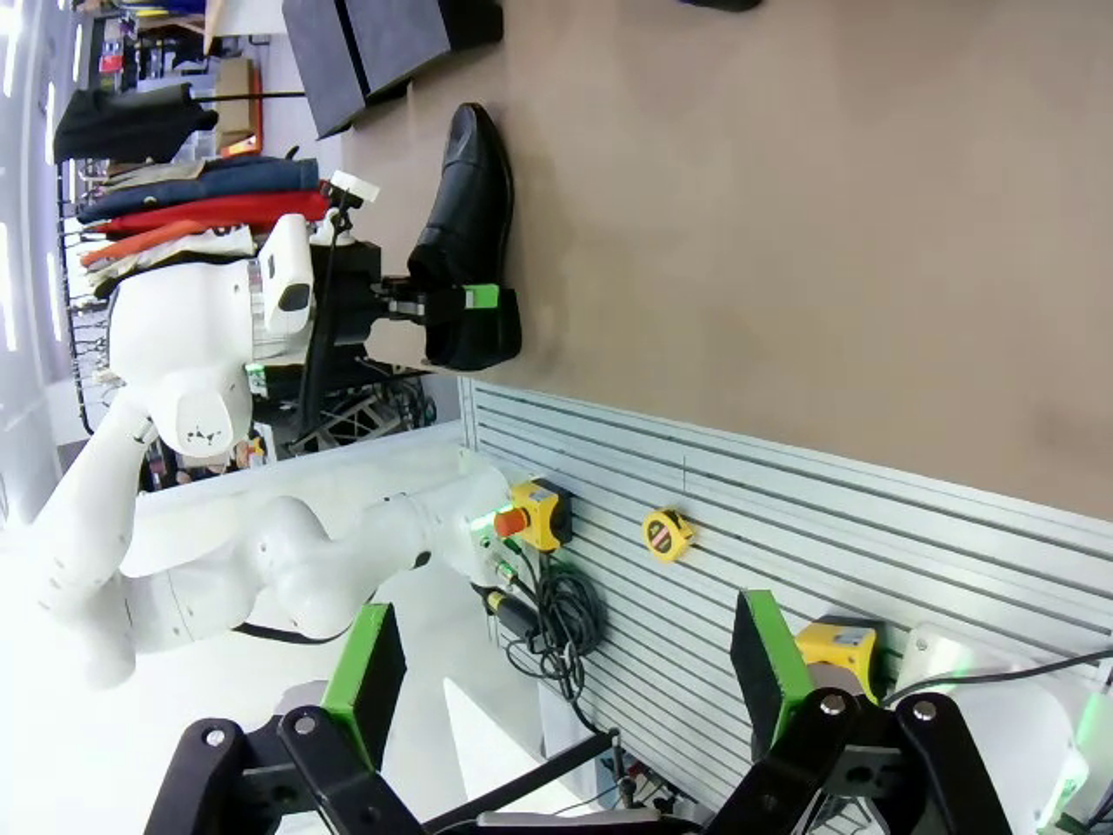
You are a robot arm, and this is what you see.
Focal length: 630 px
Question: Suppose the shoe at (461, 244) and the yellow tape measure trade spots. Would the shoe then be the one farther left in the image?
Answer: no

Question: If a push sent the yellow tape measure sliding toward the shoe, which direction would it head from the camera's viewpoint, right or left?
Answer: left

